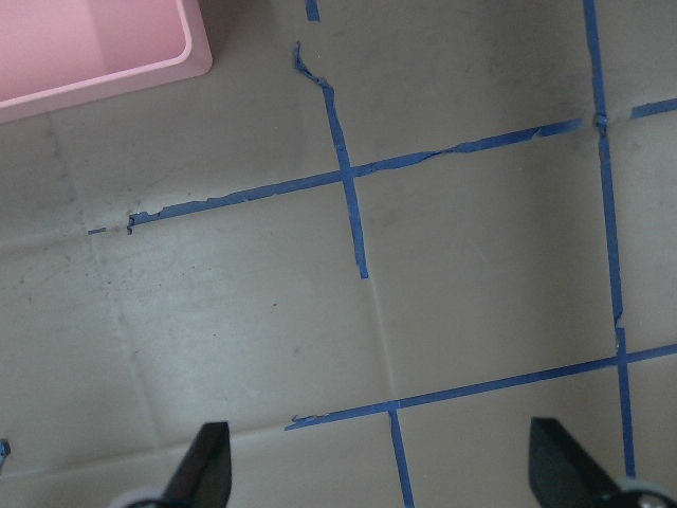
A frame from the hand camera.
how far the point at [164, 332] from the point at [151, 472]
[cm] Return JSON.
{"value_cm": 16.0}
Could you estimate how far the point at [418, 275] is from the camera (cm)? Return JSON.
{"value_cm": 48.0}
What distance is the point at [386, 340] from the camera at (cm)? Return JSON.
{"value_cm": 49.4}
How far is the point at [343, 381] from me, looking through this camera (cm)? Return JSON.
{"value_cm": 50.3}
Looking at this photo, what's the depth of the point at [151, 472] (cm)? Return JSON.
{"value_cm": 52.3}
